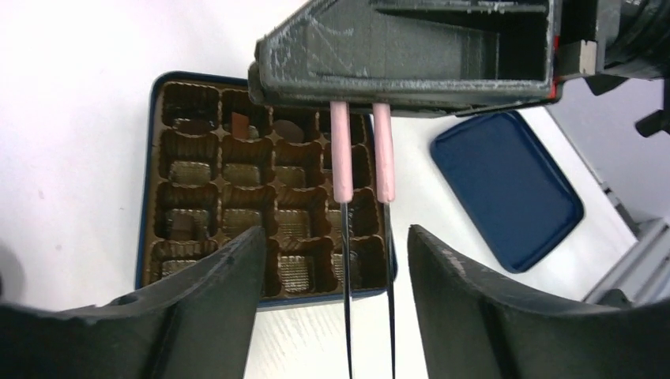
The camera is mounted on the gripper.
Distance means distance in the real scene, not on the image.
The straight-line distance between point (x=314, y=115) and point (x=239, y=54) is 12.4 centimetres.
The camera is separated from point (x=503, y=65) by 10.4 centimetres.
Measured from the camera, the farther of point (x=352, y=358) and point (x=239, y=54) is point (x=239, y=54).
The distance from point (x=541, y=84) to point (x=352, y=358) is 26.0 centimetres.
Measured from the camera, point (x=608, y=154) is 56.0 centimetres away.
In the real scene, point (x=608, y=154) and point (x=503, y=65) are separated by 60.3 centimetres, point to point.
